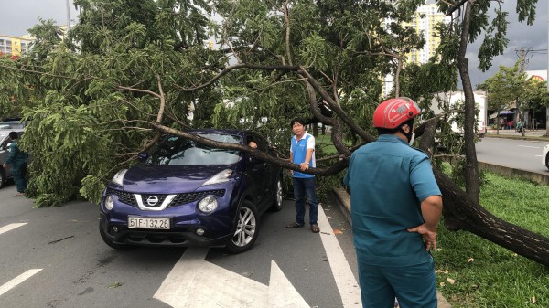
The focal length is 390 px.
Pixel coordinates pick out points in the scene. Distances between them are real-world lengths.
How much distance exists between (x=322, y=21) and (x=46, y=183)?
29.5 ft

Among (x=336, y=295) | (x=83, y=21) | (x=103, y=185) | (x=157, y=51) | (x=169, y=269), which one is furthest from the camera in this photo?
(x=83, y=21)

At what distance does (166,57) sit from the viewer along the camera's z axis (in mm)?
7270

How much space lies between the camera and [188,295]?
3.83 metres

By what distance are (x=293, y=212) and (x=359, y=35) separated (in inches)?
150

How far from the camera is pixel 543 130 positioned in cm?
4309

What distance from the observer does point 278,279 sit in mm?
4219

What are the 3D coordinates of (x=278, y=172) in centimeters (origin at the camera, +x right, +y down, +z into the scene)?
(8, 35, 740)

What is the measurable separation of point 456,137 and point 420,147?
66.4 inches

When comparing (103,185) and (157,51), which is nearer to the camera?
(103,185)

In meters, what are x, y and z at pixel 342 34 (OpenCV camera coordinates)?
(1.56, -2.74, 8.85)

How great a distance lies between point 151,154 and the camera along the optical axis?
233 inches

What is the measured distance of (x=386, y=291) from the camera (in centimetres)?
226

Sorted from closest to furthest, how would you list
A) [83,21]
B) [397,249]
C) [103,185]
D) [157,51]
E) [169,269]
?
[397,249] < [169,269] < [103,185] < [157,51] < [83,21]

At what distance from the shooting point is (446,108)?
22.0 feet

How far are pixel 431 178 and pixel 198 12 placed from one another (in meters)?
8.90

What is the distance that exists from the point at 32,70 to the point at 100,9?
11.2ft

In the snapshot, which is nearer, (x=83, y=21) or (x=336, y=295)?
(x=336, y=295)

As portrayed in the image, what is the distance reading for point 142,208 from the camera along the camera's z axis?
14.6 feet

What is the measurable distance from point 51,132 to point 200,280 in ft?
8.96

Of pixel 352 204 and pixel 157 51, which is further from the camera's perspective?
pixel 157 51

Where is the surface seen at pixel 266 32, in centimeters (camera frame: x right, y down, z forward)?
(-15, -241, 766)

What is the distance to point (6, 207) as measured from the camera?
856 centimetres
